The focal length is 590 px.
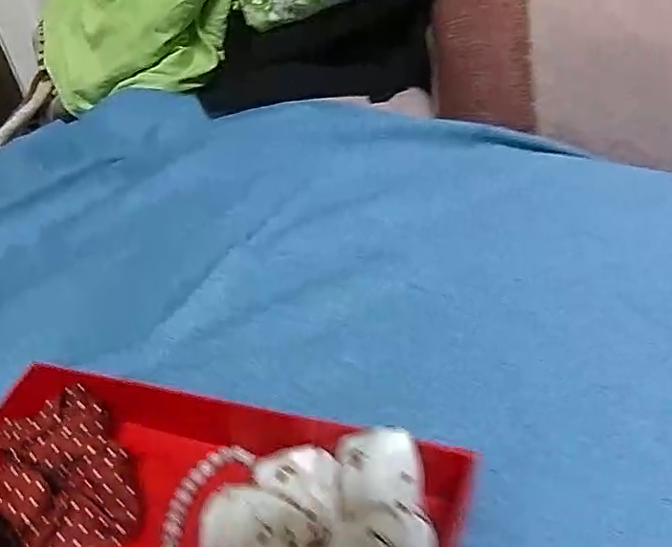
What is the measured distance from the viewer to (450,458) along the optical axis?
0.649 ft

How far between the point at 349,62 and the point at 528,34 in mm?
192

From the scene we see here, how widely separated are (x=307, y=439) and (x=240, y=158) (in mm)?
322

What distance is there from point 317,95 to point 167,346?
0.344 metres

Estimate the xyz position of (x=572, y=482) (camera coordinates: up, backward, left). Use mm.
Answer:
(-81, -215, -98)

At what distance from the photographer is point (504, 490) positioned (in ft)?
0.717

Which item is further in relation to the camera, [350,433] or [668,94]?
[668,94]

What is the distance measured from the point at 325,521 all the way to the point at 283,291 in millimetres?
178

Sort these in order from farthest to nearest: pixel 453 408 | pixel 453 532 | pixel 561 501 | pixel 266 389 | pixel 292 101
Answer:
1. pixel 292 101
2. pixel 266 389
3. pixel 453 408
4. pixel 561 501
5. pixel 453 532

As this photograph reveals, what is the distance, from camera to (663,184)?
0.395 m

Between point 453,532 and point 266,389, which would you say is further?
point 266,389

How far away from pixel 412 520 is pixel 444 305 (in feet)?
0.540

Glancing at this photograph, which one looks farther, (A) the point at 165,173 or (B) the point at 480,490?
(A) the point at 165,173

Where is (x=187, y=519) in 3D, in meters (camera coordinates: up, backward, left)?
(-0.100, -0.224, 0.063)

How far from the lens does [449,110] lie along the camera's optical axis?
538 millimetres

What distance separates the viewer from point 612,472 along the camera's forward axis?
0.215 m

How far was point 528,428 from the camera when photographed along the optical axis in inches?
9.50

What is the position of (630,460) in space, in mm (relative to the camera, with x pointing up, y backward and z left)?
(-73, -218, -126)

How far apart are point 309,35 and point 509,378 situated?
0.433m

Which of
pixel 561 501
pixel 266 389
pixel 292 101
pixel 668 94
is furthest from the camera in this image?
pixel 292 101

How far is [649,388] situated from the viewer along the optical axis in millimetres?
246

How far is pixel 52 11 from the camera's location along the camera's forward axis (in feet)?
2.155

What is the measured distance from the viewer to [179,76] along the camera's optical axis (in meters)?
0.600
